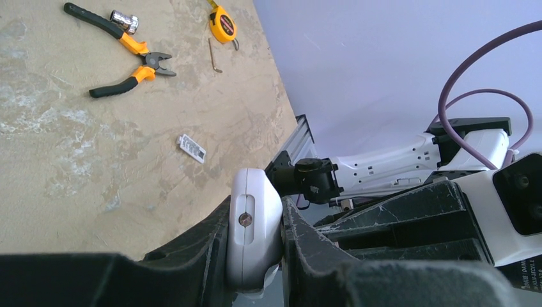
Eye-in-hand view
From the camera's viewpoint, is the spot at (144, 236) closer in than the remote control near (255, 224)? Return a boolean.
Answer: false
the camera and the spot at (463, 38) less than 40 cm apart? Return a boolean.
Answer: false
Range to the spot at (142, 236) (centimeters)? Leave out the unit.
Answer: 33.0
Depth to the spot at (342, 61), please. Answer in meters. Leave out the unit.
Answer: 0.722
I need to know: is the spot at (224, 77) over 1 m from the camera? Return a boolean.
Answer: false
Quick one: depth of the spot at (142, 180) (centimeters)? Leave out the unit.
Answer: 34.2
